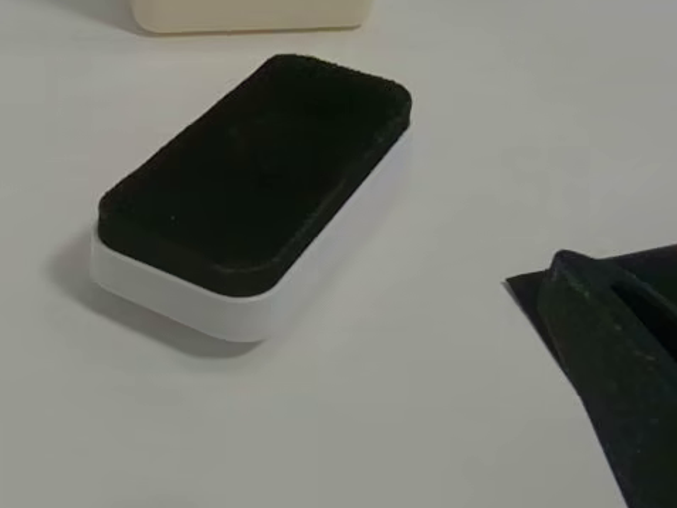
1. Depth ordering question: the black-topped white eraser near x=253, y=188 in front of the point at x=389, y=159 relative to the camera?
Yes.
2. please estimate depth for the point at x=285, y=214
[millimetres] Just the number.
259
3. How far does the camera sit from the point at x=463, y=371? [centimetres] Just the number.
26.7
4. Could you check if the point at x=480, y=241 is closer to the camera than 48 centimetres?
Yes.
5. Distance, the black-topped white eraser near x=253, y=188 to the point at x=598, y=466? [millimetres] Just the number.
117
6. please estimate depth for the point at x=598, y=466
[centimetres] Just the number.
24.8
